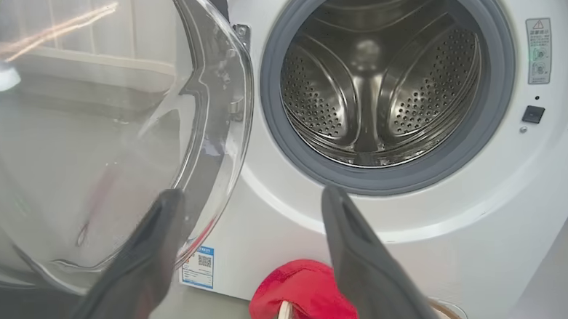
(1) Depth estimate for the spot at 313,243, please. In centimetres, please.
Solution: Roughly 60.9 cm from the viewpoint.
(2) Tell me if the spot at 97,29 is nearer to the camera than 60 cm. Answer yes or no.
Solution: Yes.
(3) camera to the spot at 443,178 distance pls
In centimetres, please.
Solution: It's about 55.0 cm away.
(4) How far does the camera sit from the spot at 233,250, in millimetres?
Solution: Looks like 649 mm.
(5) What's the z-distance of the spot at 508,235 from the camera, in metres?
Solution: That's 0.548 m.
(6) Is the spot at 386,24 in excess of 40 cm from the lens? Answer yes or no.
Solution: Yes.
